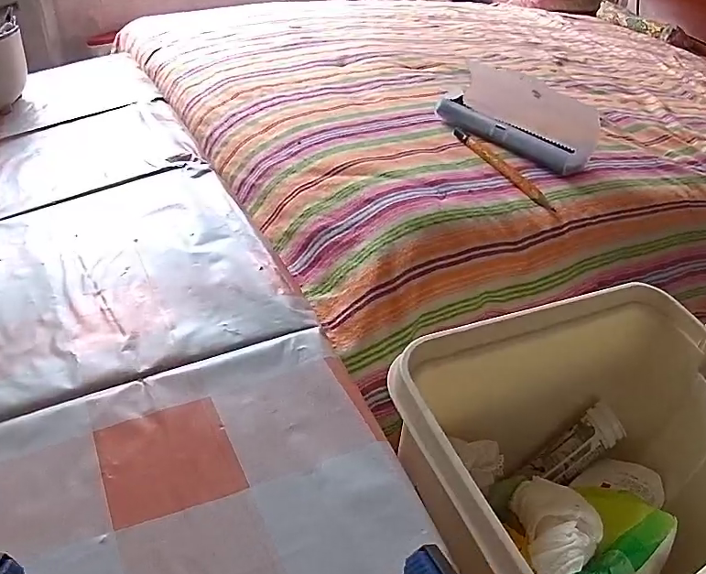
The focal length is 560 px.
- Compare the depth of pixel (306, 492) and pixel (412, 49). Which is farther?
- Pixel (412, 49)
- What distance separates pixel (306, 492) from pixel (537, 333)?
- Approximately 6.4 inches
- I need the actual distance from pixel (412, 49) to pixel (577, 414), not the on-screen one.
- Approximately 26.1 inches
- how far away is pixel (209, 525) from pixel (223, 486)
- Approximately 0.7 inches
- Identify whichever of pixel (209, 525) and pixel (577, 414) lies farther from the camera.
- Pixel (577, 414)
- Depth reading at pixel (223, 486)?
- Approximately 8.1 inches
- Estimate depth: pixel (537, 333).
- Approximately 11.9 inches
